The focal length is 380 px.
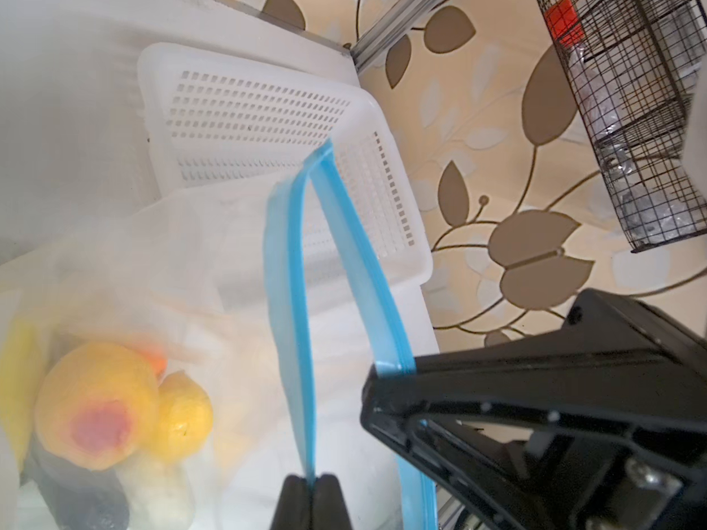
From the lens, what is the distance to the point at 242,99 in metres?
0.416

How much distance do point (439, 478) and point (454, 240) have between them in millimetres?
645

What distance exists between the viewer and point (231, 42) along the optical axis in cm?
53.4

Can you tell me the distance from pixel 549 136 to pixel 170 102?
0.542 m

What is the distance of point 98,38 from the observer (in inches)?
15.26

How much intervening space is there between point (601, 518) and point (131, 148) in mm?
442

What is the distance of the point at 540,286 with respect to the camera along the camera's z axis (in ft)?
2.110

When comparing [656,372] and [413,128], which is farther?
[413,128]

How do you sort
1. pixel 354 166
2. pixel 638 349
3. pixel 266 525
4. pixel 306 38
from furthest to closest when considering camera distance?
pixel 306 38, pixel 354 166, pixel 266 525, pixel 638 349

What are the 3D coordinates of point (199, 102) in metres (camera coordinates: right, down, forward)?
(-0.162, -0.158, 0.384)

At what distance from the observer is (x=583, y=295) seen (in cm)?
15.0

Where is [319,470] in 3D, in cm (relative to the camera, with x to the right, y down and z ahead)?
(-4.1, 22.7, 43.3)

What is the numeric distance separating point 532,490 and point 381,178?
475mm

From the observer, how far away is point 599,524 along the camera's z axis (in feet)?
0.340

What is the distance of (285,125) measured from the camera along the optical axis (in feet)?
1.620

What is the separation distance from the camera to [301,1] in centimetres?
63.9

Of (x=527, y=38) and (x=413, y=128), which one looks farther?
(x=413, y=128)

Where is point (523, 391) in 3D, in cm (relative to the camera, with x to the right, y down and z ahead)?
(4.3, 3.1, 10.2)

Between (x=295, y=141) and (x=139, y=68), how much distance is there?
0.251 meters

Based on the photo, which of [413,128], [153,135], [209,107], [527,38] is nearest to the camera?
[153,135]

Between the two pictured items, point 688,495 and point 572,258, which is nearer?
point 688,495

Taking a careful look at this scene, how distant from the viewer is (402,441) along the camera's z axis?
4.44 inches

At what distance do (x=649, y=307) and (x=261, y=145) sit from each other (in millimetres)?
448
